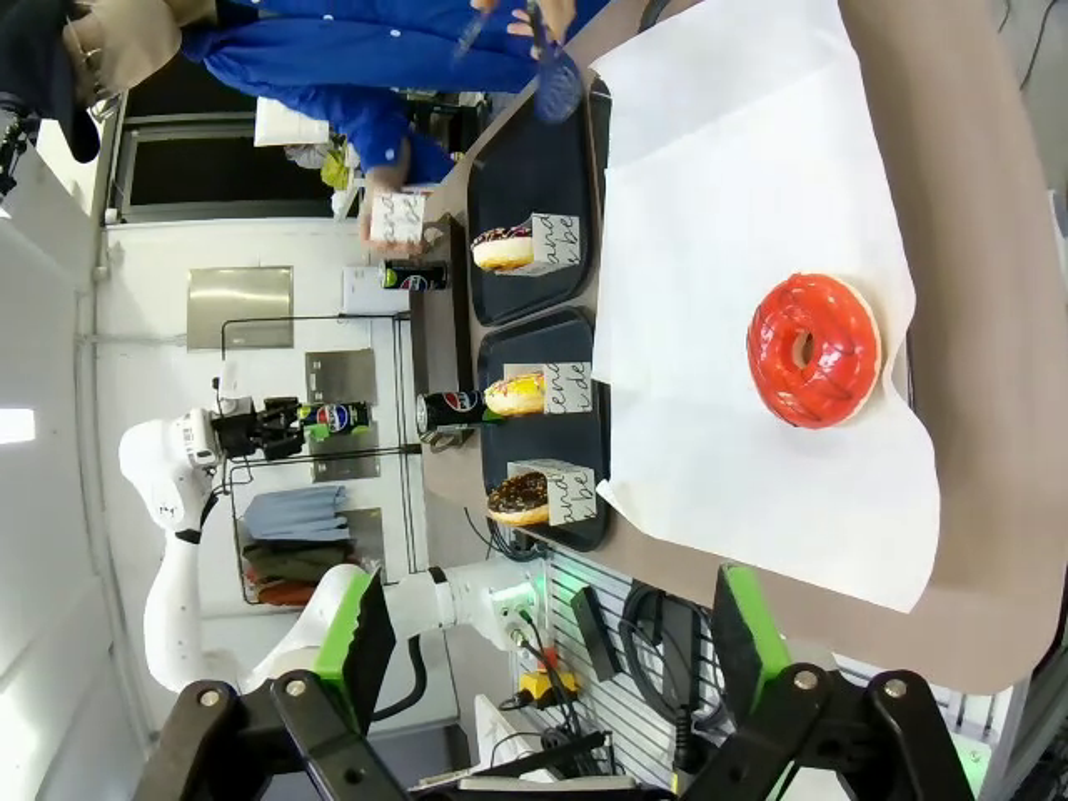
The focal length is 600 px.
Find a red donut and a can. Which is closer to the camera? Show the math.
Red donut: at (813, 342), depth ≈ 31.9 cm
Can: at (397, 274), depth ≈ 99.2 cm
Compare the depths: 31.9 < 99.2
Closer to the camera: red donut
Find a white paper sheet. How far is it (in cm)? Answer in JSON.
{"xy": [746, 179], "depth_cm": 39.0}
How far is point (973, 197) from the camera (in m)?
0.248
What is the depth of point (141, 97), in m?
3.939
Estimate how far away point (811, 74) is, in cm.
32.0
